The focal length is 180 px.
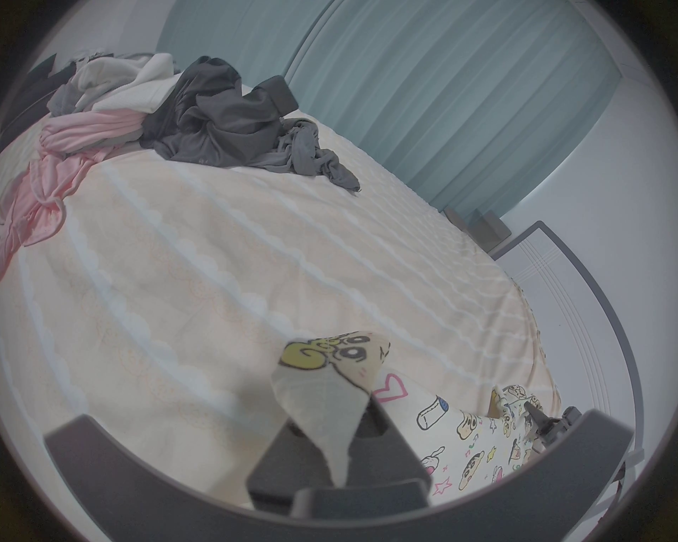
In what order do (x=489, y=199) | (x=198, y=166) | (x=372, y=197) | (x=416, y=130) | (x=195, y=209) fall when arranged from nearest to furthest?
(x=195, y=209), (x=198, y=166), (x=372, y=197), (x=416, y=130), (x=489, y=199)

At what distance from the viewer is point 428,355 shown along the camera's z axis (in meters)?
0.225

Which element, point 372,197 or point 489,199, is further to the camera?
point 489,199

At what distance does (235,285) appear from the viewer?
0.485 feet

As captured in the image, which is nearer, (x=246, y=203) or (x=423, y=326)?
(x=246, y=203)

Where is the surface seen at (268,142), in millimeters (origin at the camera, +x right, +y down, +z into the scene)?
(-111, -204, 242)

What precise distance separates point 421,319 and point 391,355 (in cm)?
9.8

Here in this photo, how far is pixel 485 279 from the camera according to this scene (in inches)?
20.85

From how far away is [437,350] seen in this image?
0.790 ft

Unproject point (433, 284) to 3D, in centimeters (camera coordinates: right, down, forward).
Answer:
(19.5, 2.8, 35.5)

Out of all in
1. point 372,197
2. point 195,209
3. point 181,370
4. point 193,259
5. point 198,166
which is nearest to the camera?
point 181,370

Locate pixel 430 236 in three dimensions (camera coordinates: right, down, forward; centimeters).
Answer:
(28.9, -10.9, 54.0)

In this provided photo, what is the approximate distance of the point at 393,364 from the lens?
18.8cm

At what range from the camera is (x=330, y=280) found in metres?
0.212

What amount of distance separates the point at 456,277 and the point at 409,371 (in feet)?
1.238

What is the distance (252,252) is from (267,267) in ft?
0.076

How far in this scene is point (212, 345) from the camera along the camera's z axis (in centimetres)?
11.2

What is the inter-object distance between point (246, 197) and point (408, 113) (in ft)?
3.726

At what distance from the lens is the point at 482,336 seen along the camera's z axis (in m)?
0.342

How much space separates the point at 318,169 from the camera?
35.1 centimetres

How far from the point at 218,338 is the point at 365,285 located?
0.583ft

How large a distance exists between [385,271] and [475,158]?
1260mm

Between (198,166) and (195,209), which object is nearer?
(195,209)
